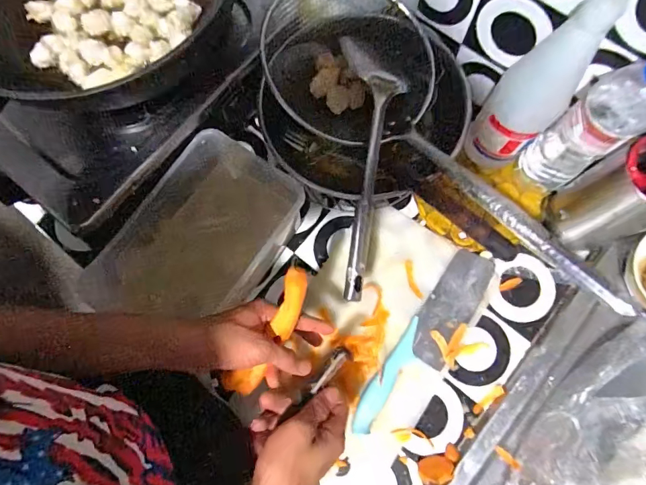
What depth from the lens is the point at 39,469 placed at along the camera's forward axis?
0.269 metres

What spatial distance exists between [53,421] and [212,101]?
1.135ft

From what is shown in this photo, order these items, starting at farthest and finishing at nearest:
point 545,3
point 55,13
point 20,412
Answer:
1. point 55,13
2. point 545,3
3. point 20,412

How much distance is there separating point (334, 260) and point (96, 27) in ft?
1.215

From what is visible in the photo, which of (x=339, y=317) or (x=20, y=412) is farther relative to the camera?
(x=339, y=317)

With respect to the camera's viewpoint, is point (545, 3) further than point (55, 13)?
No

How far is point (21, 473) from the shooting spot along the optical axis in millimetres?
260

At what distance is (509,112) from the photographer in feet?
1.428

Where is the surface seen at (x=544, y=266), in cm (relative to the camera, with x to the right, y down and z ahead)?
(27.9, 3.0, 51.5)

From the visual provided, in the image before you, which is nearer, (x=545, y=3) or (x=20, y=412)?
(x=20, y=412)

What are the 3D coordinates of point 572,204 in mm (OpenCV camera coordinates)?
(291, -44, 477)

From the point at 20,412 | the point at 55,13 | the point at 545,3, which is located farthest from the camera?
the point at 55,13

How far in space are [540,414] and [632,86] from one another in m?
0.350

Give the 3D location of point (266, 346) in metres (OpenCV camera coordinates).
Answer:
(-0.050, 0.092, 0.362)

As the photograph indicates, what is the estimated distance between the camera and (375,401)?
472 mm

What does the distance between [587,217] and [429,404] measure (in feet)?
0.920

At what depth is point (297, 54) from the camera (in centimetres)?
51.6

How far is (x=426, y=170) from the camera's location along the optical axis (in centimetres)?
45.3

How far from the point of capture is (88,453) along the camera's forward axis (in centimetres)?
29.2

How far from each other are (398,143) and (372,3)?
0.194 m

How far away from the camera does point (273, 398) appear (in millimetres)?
391

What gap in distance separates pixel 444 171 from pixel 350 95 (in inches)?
6.08

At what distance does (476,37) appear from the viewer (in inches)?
18.50
